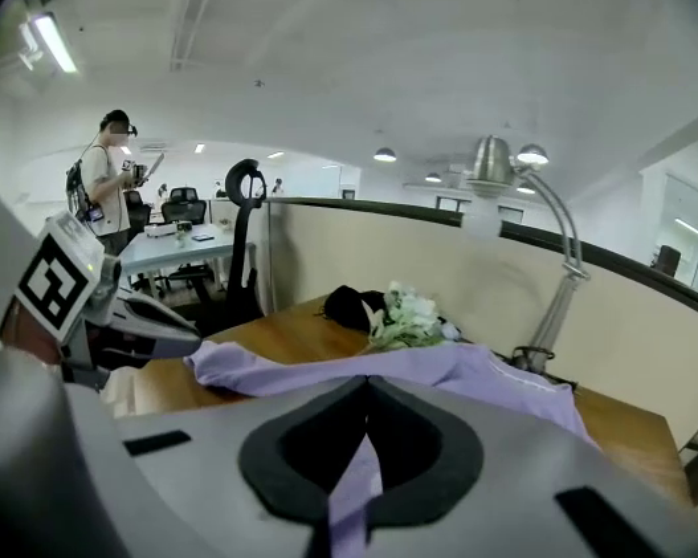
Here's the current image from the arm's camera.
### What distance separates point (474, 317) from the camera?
About 39.9 cm

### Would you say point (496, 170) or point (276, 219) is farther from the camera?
Point (276, 219)

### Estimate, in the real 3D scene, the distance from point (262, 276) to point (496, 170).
About 124.5 cm

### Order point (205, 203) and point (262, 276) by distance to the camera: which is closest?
Point (262, 276)

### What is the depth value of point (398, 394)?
About 8.3 cm

